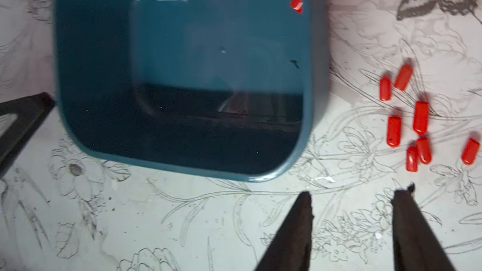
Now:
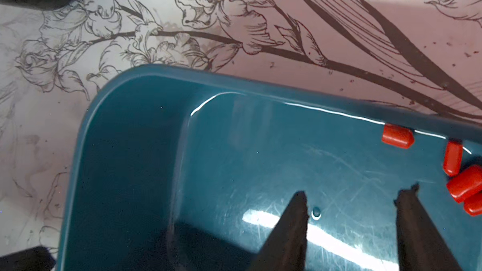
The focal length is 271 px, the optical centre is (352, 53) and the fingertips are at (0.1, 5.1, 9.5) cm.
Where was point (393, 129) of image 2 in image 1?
out of view
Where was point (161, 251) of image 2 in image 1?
[130, 97]
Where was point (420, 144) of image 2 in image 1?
out of view
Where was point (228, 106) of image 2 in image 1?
out of view
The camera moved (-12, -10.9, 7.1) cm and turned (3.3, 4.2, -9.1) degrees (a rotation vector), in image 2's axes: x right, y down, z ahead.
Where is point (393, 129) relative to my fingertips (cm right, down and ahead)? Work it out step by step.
Same point in image 1: out of view, so can't triangulate
Estimated depth: about 16.8 cm
Right of the camera: about 2.6 cm
Down from the camera: about 4.4 cm
Offset = (right, down, depth) - fingertips = (2.6, 4.4, 16.8) - (0.1, 5.1, 9.5) = (2.5, -0.7, 7.3) cm
Between the fingers? no
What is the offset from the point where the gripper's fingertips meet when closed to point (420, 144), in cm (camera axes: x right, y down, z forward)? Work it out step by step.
Same point in image 1: out of view, so can't triangulate
Estimated depth: about 17.0 cm
Right of the camera: about 4.3 cm
Down from the camera: about 5.3 cm
Offset = (right, down, depth) - fingertips = (4.3, 5.3, 17.0) - (0.1, 5.1, 9.5) = (4.2, 0.2, 7.5) cm
Between the fingers? no
